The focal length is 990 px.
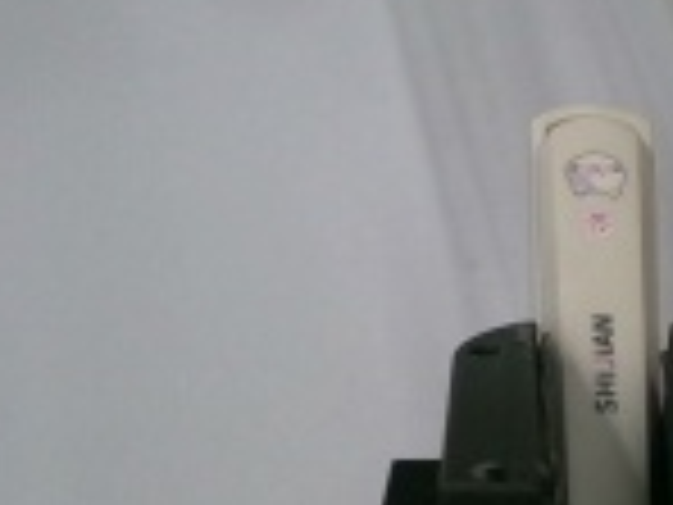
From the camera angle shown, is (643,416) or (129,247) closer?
(643,416)

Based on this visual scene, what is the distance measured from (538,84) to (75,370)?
11.6cm

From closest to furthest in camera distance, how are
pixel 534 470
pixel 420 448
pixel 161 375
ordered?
pixel 534 470 → pixel 420 448 → pixel 161 375

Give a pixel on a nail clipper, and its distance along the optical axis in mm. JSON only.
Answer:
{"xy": [597, 334], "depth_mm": 88}

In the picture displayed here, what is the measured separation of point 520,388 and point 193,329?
0.138 meters

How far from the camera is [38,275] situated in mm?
233

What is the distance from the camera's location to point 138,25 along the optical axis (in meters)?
0.268

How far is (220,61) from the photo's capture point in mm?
253

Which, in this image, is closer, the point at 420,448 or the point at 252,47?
the point at 420,448

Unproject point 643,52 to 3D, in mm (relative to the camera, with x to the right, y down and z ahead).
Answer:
(68, -44, 214)

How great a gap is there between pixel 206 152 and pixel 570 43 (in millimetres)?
87

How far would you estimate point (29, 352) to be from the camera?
0.222m

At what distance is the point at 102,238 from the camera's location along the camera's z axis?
233 millimetres

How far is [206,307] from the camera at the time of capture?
214 millimetres

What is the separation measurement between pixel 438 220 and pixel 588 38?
5.7 centimetres

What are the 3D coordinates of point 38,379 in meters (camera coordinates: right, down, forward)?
(-0.061, 0.027, 0.217)

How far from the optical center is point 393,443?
183 mm

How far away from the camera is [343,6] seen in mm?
250
